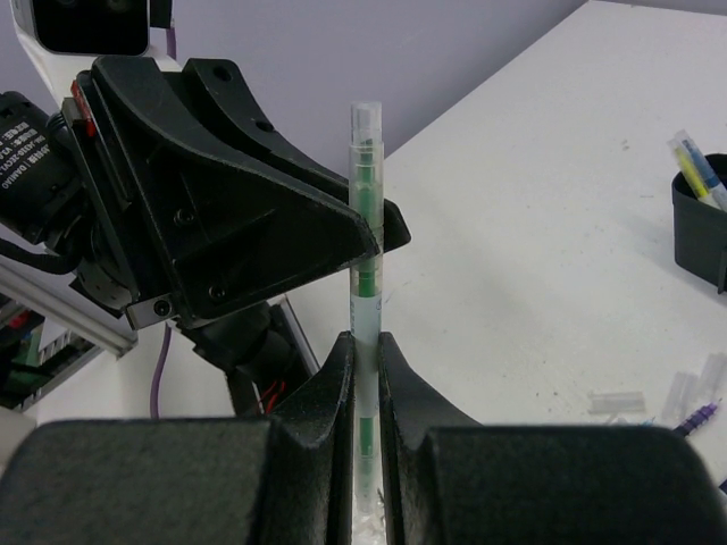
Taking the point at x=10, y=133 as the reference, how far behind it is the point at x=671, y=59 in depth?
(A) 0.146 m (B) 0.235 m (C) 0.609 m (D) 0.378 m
D
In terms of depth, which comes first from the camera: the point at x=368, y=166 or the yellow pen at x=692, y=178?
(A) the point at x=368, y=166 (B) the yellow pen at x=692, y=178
A
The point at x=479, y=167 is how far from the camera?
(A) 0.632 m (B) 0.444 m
A
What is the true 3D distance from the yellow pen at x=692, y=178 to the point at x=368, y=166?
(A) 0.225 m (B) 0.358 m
B
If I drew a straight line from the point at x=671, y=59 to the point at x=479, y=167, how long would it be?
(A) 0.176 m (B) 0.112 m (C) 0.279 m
C
